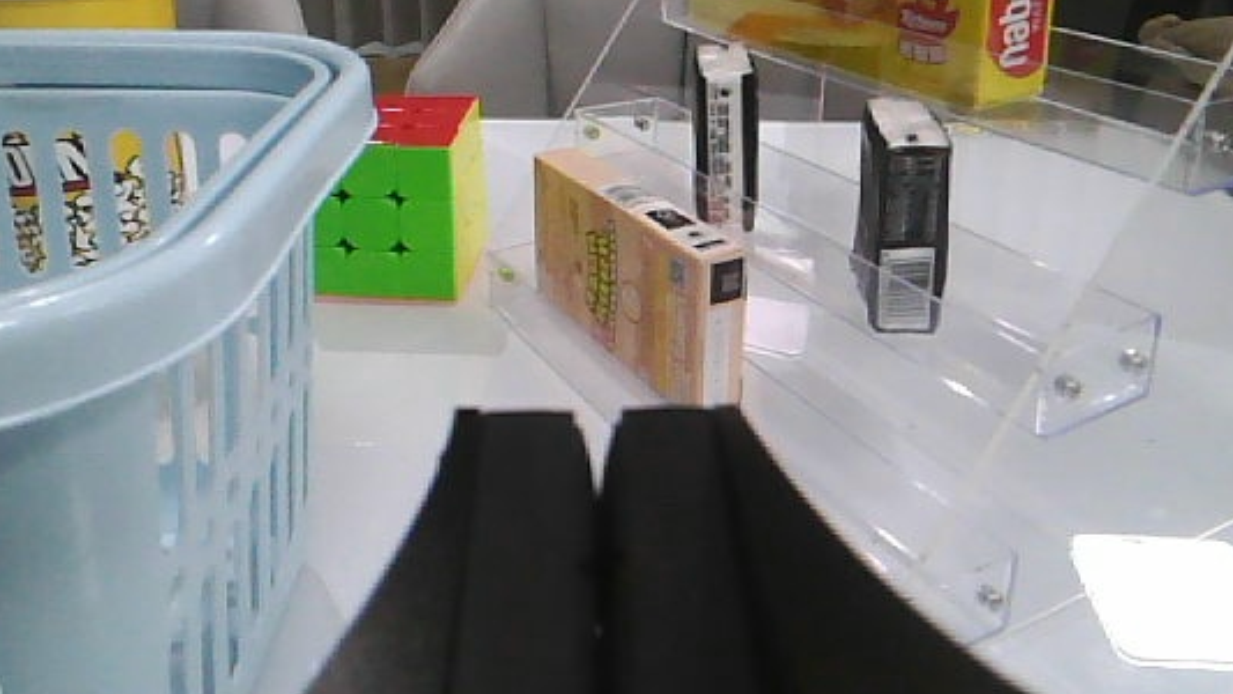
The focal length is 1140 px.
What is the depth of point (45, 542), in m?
0.226
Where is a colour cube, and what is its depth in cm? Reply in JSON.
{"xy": [403, 225], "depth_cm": 60.0}
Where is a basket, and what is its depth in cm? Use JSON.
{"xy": [79, 431], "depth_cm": 21.6}
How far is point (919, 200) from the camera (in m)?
0.396
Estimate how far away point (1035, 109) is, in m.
0.441
